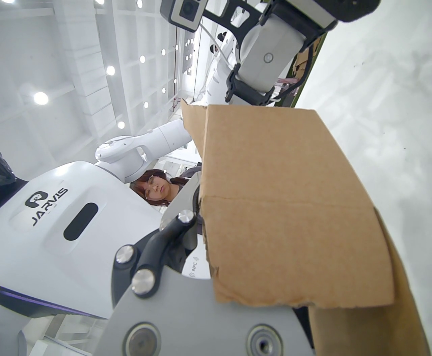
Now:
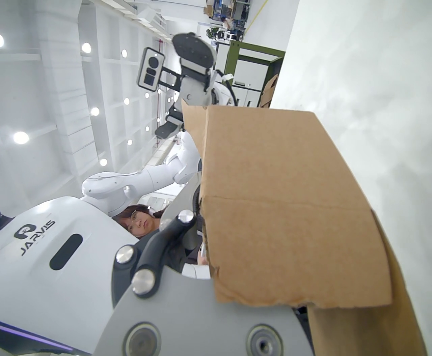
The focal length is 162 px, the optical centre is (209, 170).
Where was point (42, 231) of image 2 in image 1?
[54, 199]
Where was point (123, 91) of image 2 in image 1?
[139, 48]
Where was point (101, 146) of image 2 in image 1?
[118, 108]
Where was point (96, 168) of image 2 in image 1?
[114, 131]
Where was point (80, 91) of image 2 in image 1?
[94, 48]
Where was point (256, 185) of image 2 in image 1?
moved
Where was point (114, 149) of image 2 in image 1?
[131, 111]
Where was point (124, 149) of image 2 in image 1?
[140, 112]
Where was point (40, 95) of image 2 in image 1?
[56, 53]
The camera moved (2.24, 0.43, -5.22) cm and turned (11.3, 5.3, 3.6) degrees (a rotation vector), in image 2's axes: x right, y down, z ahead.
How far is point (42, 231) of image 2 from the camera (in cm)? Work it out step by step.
Same point in image 1: (54, 199)
Lens distortion: too large to triangulate
Depth ~ 26.8 cm
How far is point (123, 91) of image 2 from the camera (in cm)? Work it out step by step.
Same point in image 1: (139, 48)
Lens distortion: too large to triangulate
Depth ~ 485.9 cm
